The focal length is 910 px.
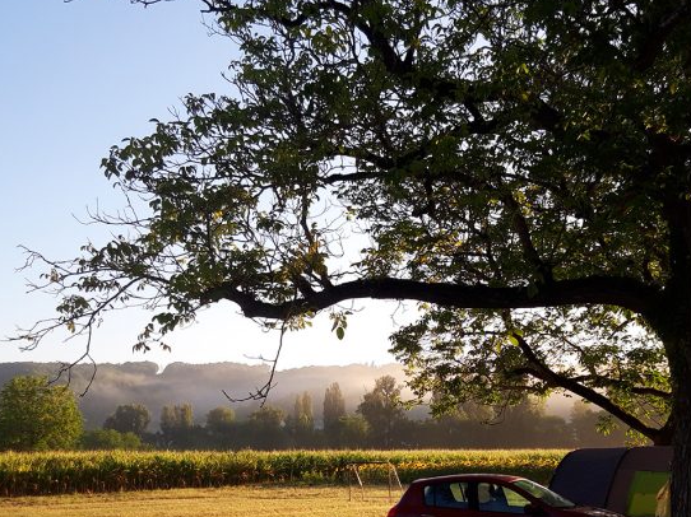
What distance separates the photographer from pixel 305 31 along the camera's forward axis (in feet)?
39.1

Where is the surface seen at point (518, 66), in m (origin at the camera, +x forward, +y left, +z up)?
(11.41, -2.17, 2.39)

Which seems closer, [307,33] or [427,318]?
[307,33]

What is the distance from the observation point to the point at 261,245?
40.9ft

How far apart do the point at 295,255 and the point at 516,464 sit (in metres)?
43.0

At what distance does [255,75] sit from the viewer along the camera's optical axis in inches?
462

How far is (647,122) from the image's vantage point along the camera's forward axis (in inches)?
451

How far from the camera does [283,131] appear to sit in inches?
473

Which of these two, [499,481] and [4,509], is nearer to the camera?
[499,481]

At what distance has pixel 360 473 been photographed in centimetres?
5258

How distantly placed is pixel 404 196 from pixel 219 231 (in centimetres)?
255

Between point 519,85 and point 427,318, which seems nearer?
point 519,85

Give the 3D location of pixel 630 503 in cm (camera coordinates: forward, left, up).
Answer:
(1815, -585, -504)

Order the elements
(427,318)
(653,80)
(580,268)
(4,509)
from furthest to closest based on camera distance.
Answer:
1. (4,509)
2. (427,318)
3. (580,268)
4. (653,80)

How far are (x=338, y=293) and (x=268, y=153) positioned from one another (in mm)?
2220

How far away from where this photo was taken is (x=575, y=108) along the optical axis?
36.6 ft

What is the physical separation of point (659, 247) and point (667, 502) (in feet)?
18.3

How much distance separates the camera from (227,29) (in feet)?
40.5

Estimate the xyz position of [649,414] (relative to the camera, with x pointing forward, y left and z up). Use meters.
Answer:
(20.99, -7.19, -3.69)

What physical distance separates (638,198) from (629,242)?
3.19 meters

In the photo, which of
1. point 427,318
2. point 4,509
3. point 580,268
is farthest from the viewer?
point 4,509

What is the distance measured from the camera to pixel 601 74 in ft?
34.7

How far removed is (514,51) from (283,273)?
13.7 ft
